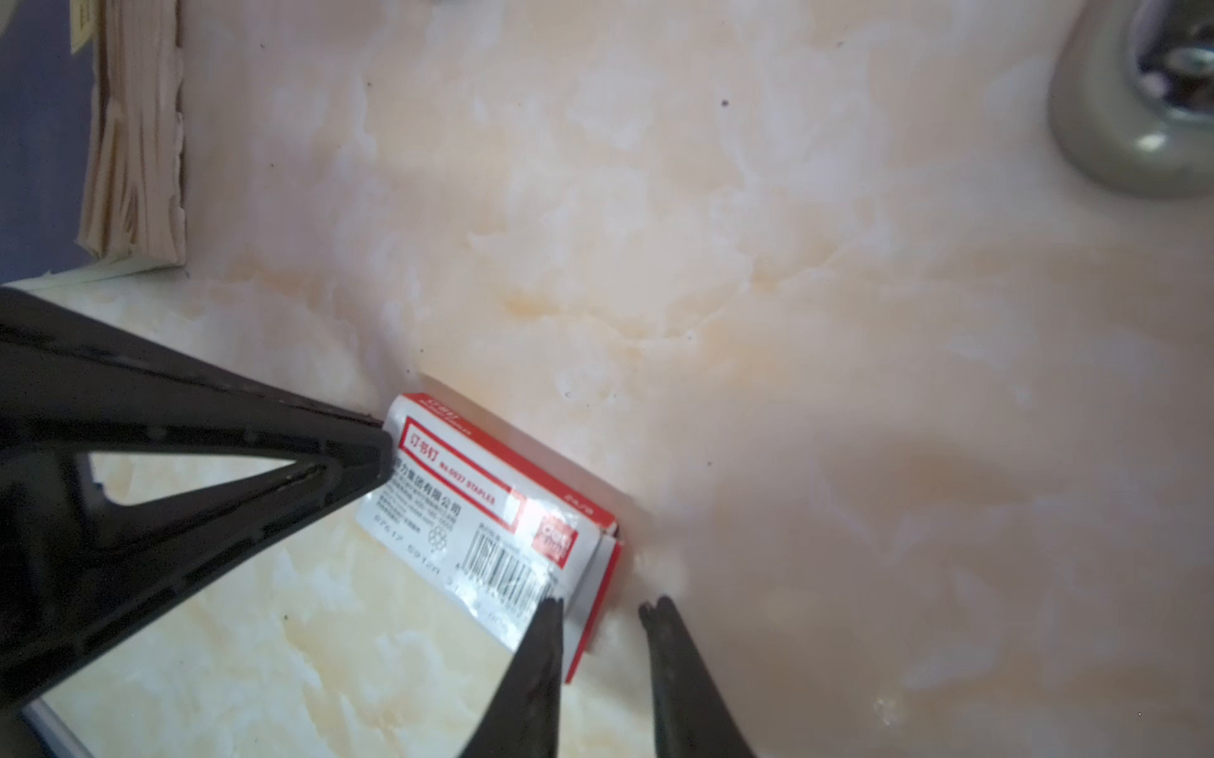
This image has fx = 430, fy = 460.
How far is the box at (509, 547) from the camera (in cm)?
11.8
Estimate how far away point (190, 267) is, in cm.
16.4
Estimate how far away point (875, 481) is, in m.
0.092
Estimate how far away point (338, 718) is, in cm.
14.0
